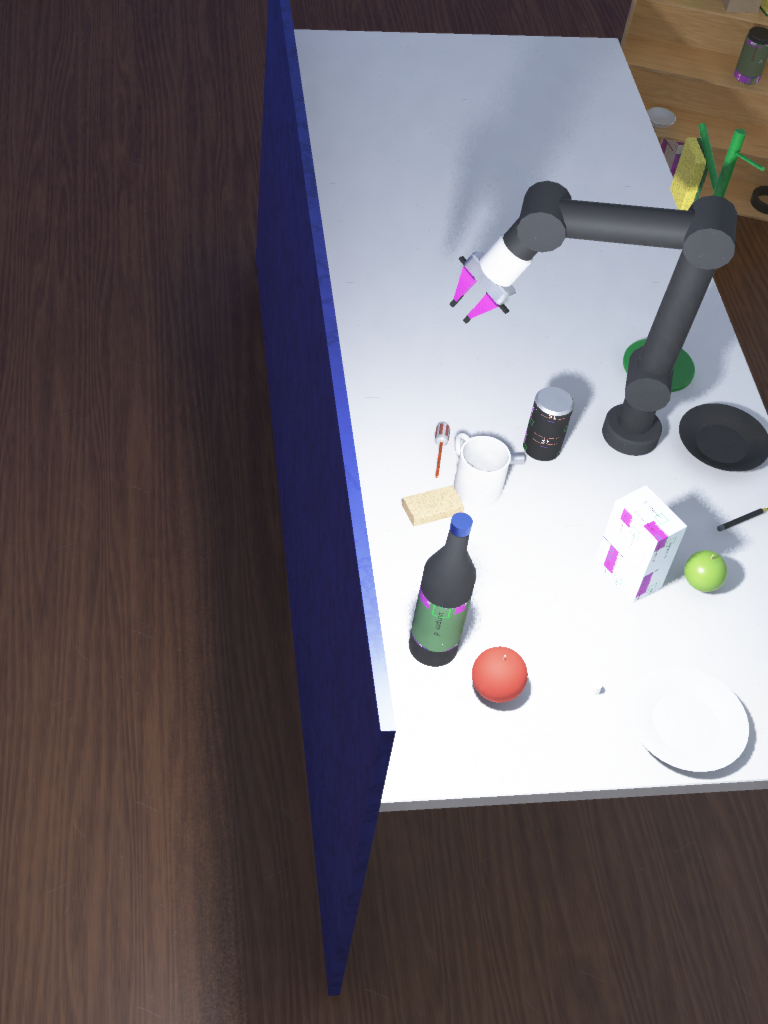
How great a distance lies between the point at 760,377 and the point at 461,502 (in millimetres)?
1585

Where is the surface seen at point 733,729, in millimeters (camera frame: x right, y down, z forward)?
(520, 324, 2135)

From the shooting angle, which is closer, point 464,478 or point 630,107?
point 464,478

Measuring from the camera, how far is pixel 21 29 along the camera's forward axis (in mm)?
4308

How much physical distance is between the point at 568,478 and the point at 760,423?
383 millimetres

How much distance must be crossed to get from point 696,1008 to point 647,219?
4.587ft

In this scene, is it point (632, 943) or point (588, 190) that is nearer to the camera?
point (632, 943)

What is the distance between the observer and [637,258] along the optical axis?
9.329 feet

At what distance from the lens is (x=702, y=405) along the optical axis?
2.56 m

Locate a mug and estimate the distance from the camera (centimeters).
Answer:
(480, 469), 242.7 centimeters

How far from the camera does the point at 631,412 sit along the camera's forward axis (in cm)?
244.6

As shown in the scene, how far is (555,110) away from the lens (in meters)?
3.14

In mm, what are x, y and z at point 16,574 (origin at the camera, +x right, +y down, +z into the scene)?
(-774, 132, 3021)

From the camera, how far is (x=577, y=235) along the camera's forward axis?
7.297 feet

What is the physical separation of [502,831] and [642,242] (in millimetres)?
1180

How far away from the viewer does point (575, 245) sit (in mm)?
2849

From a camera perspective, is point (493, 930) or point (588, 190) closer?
point (493, 930)

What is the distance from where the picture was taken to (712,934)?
8.739ft
